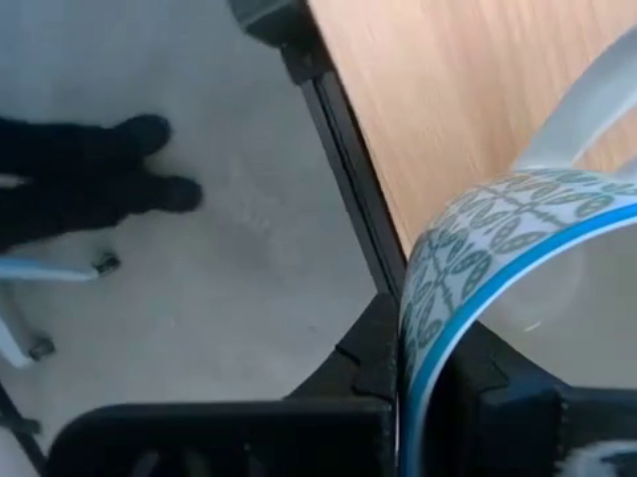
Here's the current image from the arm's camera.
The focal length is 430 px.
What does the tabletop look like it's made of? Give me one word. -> wood
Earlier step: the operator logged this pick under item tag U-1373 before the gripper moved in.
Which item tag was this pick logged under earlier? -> U-1373
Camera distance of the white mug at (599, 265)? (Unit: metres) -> 0.116 meters.
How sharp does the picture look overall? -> somewhat soft and blurry
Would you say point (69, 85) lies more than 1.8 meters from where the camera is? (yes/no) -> No.
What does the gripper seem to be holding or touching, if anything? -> a patterned mug with a blue rim
